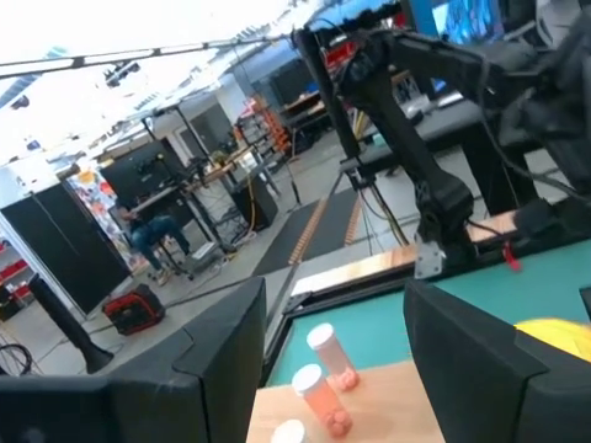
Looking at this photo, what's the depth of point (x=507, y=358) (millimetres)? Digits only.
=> 63
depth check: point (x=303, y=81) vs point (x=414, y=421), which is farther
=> point (x=303, y=81)
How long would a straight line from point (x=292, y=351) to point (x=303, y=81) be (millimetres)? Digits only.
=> 5051
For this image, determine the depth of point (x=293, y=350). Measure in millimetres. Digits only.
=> 749
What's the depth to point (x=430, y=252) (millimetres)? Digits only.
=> 766
